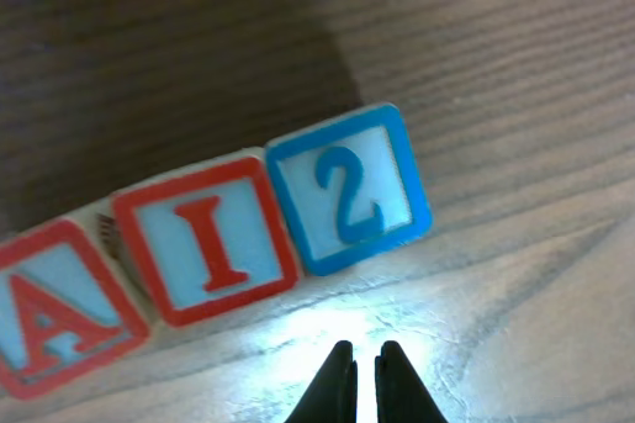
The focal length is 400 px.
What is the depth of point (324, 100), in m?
0.108
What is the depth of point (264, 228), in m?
0.082
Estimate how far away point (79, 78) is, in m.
0.095
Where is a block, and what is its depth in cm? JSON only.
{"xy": [342, 168], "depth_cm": 8.4}
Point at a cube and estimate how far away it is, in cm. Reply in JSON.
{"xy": [54, 320], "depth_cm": 7.8}
